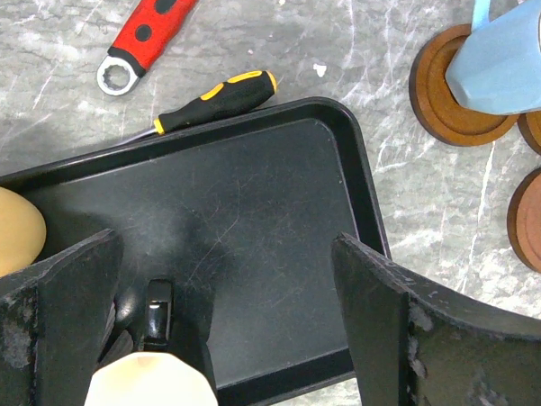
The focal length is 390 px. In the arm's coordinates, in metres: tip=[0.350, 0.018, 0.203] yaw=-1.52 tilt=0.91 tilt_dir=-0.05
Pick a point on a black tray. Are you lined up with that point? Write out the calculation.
Black tray: at (227, 198)
Where the gripper would land, going straight down: (206, 215)
Offset right in the image ≈ 0.018 m
Offset up in the image ≈ 0.015 m
Image right, in the arm's axes = (cos(yaw), sin(yaw)) = (cos(-1.52), sin(-1.52)) = (0.051, -0.999)
Image up, in the arm's axes = (-sin(yaw), cos(yaw)) = (0.999, 0.051)
Move = offset right * image right + offset up * image up = 0.018 * (0.051, -0.999) + 0.015 * (0.999, 0.051) = (0.016, -0.017) m
Goal = tip + move = (0.350, 0.018) + (0.016, -0.017) = (0.366, 0.001) m
Distance to move = sqrt(0.016^2 + (-0.017)^2) = 0.023 m
Lined up (within 0.02 m)? 0.023 >= 0.02, so no
